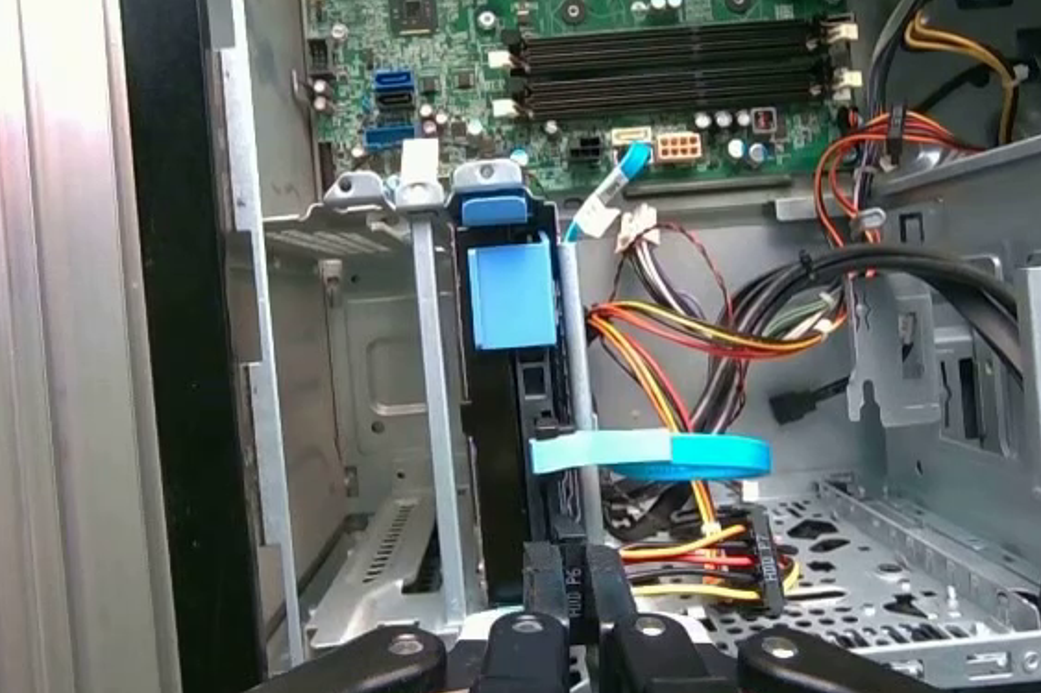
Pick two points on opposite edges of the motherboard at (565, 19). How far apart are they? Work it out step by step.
Real size ≈ 23.7 cm
Edges: (307, 19), (840, 19)
Size in pixels = 840 - 307 = 533 px
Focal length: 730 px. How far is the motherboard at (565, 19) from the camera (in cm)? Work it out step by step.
Depth = focal length * real size / size in pixels = 730 * 23.7 / 533 = 32.5 cm
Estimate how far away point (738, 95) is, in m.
0.33
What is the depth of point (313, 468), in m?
0.28
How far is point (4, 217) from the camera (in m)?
0.34
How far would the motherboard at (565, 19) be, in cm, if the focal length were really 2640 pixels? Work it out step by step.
Depth = focal length * real size / size in pixels = 2640 * 23.7 / 533 = 117.4 cm
